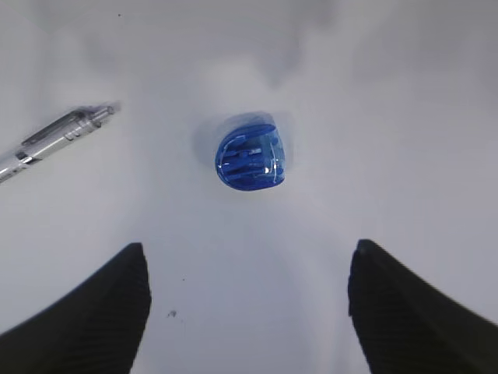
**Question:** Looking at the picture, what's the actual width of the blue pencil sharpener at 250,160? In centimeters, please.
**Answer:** Approximately 4.0 cm.

